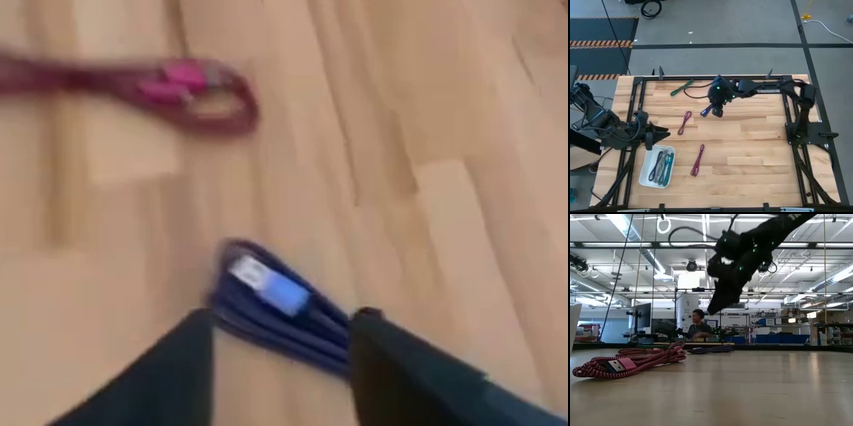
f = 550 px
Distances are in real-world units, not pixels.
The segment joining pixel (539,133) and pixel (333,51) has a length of 96 mm.
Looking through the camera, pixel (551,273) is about 224 mm away.
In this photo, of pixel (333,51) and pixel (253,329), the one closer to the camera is pixel (253,329).
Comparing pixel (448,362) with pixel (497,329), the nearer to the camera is pixel (448,362).
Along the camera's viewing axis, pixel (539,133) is 245 mm out.
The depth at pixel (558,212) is 233 mm.
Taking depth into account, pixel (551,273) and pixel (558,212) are 26 mm apart.
